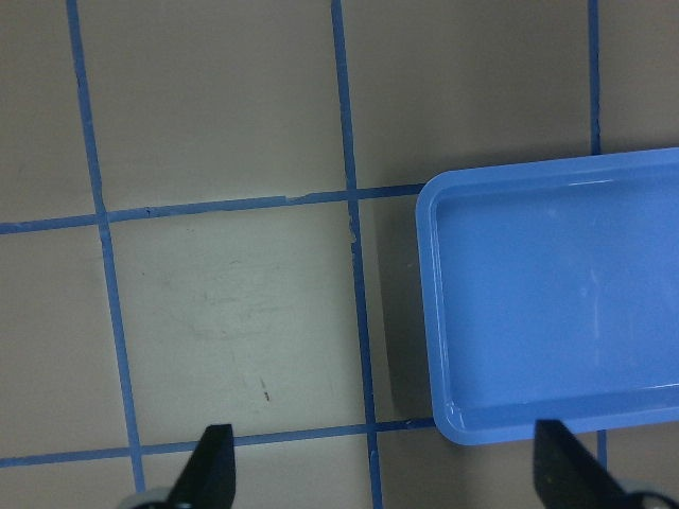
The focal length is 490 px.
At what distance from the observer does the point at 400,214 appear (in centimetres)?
48.1

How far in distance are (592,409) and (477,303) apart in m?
0.156

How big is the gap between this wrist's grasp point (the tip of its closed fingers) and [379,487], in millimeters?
399

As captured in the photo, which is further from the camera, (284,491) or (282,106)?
(284,491)

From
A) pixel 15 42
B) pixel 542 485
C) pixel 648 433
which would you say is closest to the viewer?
pixel 542 485

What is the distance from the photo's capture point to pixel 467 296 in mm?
491

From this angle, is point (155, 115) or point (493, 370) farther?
point (493, 370)

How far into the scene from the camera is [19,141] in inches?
18.15

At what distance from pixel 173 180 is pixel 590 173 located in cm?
39.2

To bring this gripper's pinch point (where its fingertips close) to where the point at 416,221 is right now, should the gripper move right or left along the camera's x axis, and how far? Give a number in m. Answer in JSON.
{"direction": "right", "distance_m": 0.055}

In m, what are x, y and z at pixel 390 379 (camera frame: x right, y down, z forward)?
(0.049, 0.125, 0.500)

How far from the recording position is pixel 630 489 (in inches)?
20.57

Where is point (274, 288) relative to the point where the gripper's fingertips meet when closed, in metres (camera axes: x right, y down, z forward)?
(-0.080, -0.025, 0.325)

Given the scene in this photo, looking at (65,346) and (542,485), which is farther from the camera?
(65,346)

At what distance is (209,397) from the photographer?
496 mm

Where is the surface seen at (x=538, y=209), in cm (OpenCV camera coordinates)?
(19.2, -4.6, 48.3)

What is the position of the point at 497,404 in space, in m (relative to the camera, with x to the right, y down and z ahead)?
(0.159, 0.152, 0.505)

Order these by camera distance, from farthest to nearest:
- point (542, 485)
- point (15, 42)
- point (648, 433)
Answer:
point (648, 433) > point (15, 42) > point (542, 485)

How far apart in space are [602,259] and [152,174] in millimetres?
448

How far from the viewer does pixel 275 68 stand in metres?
0.461

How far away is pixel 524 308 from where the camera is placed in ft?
1.620

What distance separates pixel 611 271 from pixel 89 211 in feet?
1.690

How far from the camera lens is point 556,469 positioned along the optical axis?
0.130 m

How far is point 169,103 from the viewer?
0.461 m

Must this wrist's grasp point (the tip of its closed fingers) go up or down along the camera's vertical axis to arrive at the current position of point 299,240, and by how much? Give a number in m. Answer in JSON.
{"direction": "up", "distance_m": 0.073}

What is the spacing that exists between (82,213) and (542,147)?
1.470ft

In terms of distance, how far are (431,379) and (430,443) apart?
0.281 feet
